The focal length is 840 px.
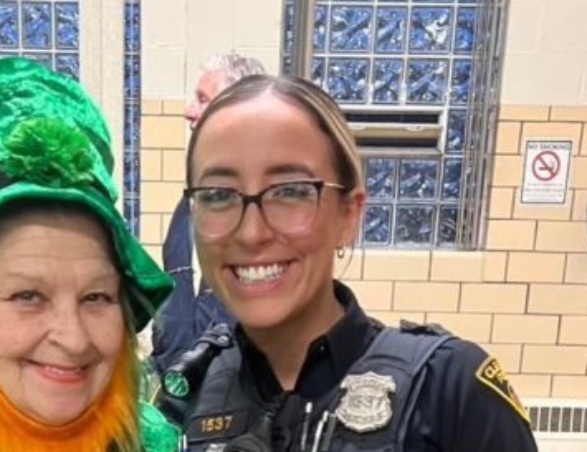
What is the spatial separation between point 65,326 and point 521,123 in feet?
11.1

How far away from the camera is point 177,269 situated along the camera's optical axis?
2417mm

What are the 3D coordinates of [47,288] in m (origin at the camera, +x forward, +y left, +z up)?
(1.01, 0.30, -0.08)

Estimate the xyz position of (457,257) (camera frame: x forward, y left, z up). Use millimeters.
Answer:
(4073, -752, -154)

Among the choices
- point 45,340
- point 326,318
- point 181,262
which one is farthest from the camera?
point 181,262

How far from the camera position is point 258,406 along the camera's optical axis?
1.16 meters

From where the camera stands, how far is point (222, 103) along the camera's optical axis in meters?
1.14

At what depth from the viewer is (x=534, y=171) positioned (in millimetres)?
4076

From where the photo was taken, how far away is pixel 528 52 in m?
4.01

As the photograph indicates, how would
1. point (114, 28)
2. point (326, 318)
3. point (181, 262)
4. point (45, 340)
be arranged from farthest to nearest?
1. point (114, 28)
2. point (181, 262)
3. point (326, 318)
4. point (45, 340)

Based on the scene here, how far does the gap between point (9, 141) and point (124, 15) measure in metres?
2.97

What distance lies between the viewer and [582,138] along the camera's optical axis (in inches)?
160

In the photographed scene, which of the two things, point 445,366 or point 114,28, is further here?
point 114,28

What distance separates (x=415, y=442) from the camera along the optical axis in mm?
1086

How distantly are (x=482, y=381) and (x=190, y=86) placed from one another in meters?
2.94

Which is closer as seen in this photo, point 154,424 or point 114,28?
point 154,424

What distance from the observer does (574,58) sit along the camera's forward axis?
404 cm

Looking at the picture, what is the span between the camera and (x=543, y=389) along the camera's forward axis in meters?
4.20

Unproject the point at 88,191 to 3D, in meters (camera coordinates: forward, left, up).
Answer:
(1.05, 0.26, 0.04)

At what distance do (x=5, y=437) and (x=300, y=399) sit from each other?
0.40m

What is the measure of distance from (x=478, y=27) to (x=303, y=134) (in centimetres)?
322

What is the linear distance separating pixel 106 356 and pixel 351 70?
127 inches

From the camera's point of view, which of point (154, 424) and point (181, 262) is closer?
point (154, 424)
